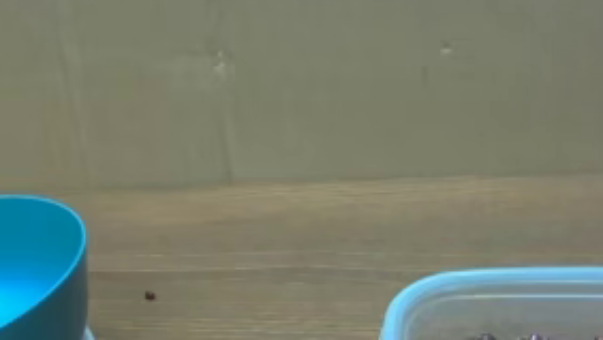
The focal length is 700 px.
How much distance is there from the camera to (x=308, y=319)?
441 mm

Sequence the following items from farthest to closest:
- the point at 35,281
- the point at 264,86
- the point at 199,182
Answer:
the point at 199,182 > the point at 264,86 > the point at 35,281

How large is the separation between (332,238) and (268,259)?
0.05 metres

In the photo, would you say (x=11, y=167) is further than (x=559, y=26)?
Yes

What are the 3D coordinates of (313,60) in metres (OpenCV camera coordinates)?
(0.008, -0.092, 0.601)

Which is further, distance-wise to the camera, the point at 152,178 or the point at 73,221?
the point at 152,178

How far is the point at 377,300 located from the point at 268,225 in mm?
143

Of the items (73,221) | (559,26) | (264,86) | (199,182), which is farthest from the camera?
(199,182)

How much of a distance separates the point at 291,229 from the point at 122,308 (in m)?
0.15

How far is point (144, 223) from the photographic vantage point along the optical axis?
588 millimetres

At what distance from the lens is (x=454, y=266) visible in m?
0.49

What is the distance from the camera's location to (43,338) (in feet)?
0.99

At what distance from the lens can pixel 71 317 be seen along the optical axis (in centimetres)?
32.4

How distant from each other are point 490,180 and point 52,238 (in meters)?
0.38

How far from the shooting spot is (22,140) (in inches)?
26.11

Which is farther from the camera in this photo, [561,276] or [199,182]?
[199,182]

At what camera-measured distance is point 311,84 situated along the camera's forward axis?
61.0cm

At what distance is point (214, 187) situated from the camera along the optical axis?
64.8 cm

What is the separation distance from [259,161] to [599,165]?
0.943 ft

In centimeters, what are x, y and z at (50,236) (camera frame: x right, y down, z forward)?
(-14.4, 3.8, 38.3)

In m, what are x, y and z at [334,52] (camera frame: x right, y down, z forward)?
(0.026, -0.098, 0.597)

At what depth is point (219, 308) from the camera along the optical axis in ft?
1.51

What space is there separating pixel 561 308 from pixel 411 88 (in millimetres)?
297
